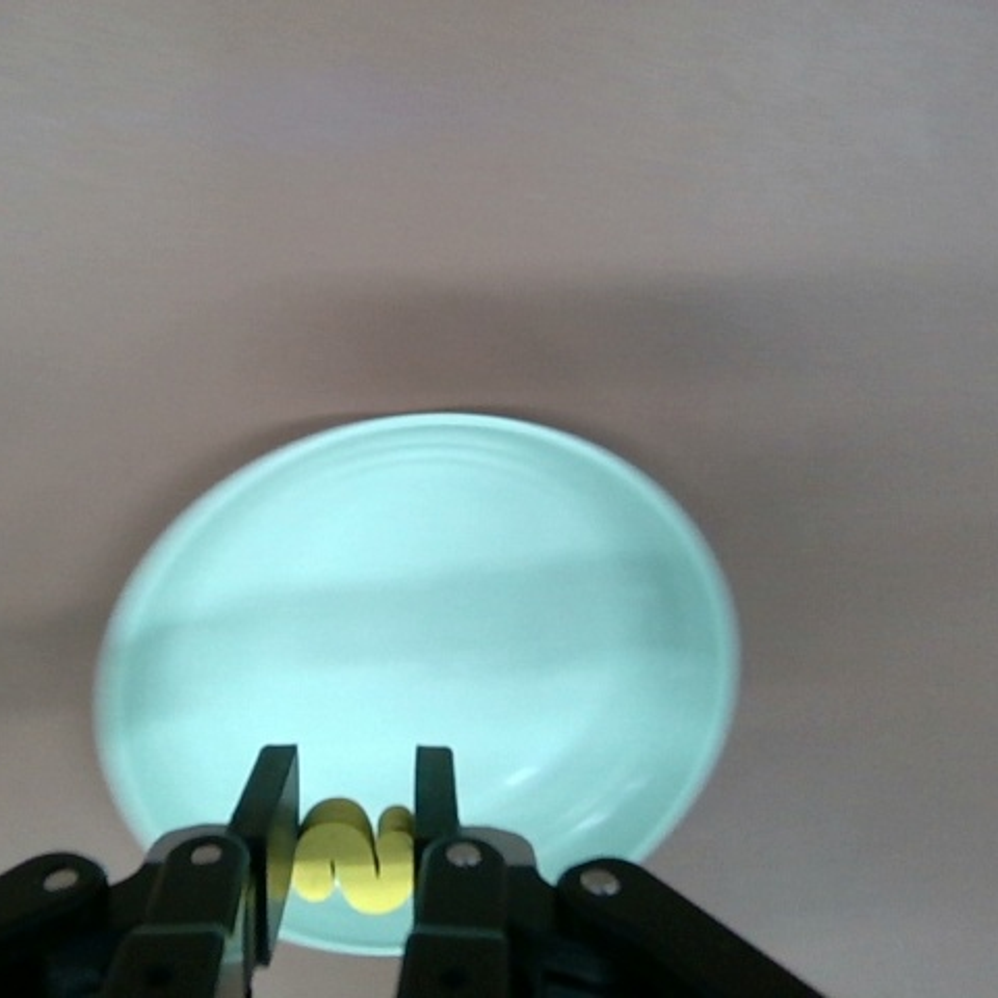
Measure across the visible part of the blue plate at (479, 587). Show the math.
Real size ≈ 19.3 cm
Edge pixels: (116, 613), (735, 664)
Size in pixels = sqrt((735 - 116)^2 + (664 - 613)^2) = 621 px
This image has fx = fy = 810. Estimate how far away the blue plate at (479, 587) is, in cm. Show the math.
Distance from the camera = focal length * real size / size in pixels = 810 * 19.3 / 621 = 25.2 cm
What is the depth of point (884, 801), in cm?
32.3
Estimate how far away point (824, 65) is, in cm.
22.5
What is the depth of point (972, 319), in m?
0.256
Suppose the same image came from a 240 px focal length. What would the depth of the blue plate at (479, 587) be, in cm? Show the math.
Distance from the camera = focal length * real size / size in pixels = 240 * 19.3 / 621 = 7.5 cm
